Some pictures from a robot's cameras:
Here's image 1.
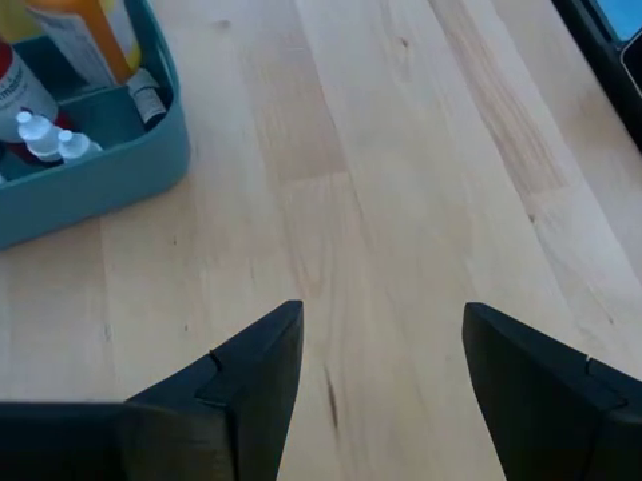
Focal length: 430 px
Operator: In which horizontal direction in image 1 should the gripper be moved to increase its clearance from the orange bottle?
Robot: Right
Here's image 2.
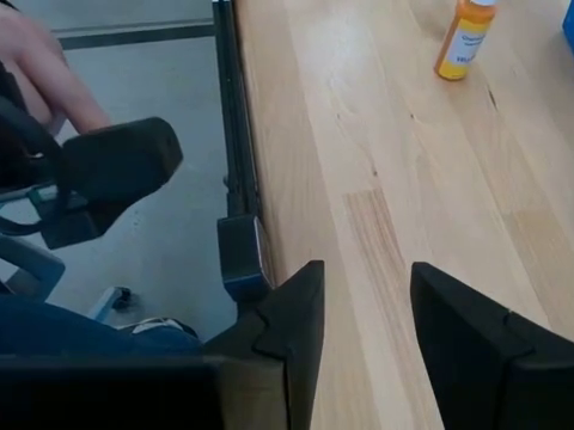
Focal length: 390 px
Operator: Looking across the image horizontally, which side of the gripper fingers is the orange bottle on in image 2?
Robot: Right
